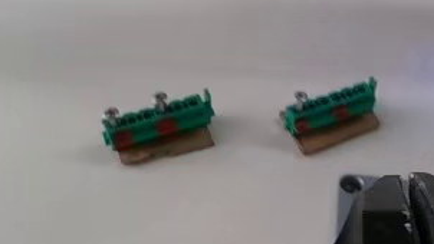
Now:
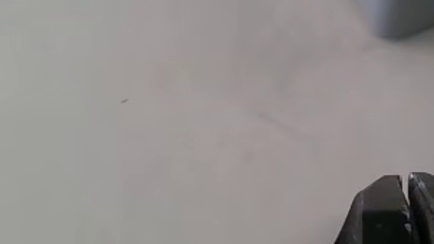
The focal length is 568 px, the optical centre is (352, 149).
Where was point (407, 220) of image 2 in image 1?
on the gripper
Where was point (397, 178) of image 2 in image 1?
on the gripper
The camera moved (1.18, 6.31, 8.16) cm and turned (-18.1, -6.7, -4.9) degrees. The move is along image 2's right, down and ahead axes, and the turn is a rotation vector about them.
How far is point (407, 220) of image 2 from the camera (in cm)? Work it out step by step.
Same point in image 1: it moves with the camera, so can't triangulate
Estimated depth ≈ 7.6 cm
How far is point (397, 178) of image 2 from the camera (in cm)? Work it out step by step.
Same point in image 1: it moves with the camera, so can't triangulate
Estimated depth ≈ 9.1 cm
